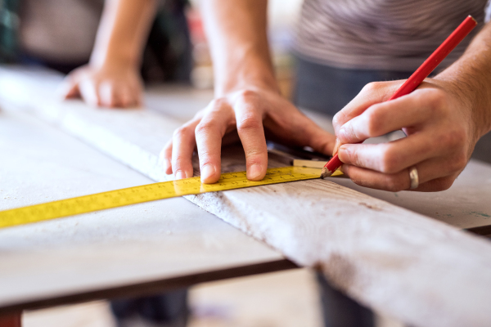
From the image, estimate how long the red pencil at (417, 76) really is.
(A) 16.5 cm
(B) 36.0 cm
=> A
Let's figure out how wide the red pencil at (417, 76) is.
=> 1.0 cm
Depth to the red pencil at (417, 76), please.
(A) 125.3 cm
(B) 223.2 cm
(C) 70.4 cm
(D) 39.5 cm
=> D
